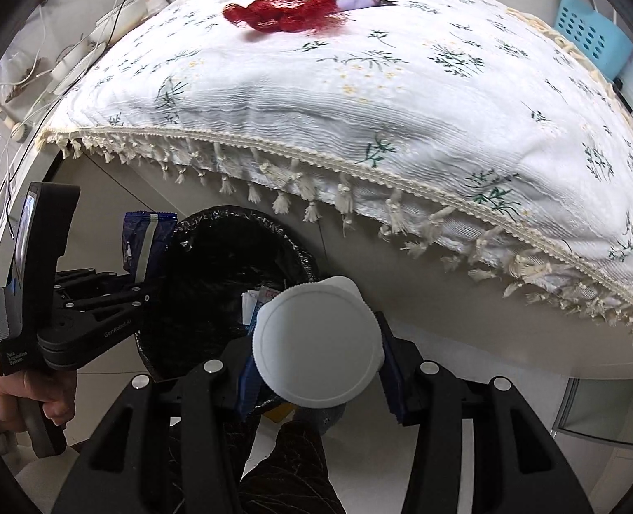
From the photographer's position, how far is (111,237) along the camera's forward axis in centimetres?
41.7

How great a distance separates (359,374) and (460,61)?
0.173 metres

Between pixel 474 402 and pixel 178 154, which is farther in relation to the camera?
pixel 178 154

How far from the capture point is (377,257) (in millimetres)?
323

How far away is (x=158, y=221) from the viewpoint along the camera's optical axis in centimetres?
20.2

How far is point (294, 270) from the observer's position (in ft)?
1.136

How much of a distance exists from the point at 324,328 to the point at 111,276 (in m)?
0.215

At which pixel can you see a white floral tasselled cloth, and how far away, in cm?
[359, 110], 9.4 cm

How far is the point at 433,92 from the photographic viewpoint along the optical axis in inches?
3.50

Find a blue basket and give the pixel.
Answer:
(590, 37)

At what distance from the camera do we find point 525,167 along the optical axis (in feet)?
0.253

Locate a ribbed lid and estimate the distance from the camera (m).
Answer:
(315, 346), 0.070 m

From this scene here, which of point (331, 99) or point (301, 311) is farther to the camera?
point (331, 99)

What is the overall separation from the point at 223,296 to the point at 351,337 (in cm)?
47.0

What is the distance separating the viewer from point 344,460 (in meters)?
0.696

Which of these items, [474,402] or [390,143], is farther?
[390,143]

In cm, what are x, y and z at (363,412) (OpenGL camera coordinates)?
(15.8, -53.6, -74.9)

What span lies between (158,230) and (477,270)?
0.276m

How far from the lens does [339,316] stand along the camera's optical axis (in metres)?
0.072

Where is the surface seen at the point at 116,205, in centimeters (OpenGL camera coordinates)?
(-42.5, 10.9, -40.8)
